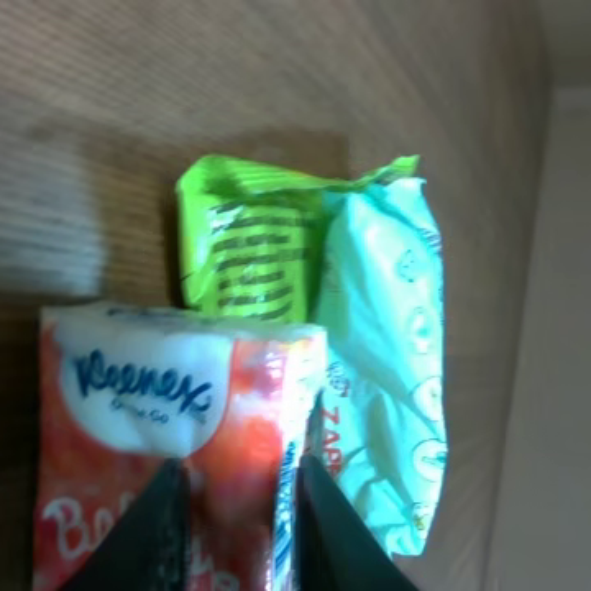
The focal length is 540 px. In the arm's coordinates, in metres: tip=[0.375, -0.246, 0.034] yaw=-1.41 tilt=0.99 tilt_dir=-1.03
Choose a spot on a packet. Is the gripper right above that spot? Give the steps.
Packet: at (174, 384)
Going straight down, the gripper lands at: (65, 423)
Offset right in the picture ≈ -0.009 m (measured in the arm's xy plane; from this camera angle, the point appears right of the landing spot)
Offset up in the picture ≈ 0.020 m
Picture right, in the arm's axes = (cos(yaw), sin(yaw)) = (cos(-1.41), sin(-1.41)) = (0.160, -0.987)
Picture up, in the arm's axes = (-sin(yaw), cos(yaw)) = (0.987, 0.160)
Move = offset right * picture right + offset up * picture up = -0.009 * (0.160, -0.987) + 0.020 * (0.987, 0.160) = (0.018, 0.012) m
Goal = tip + move = (0.375, -0.246) + (0.018, 0.012) = (0.393, -0.234) m
Distance to move = sqrt(0.018^2 + 0.012^2) = 0.022 m
Lined up (within 0.02 m)? 0.022 >= 0.02, so no
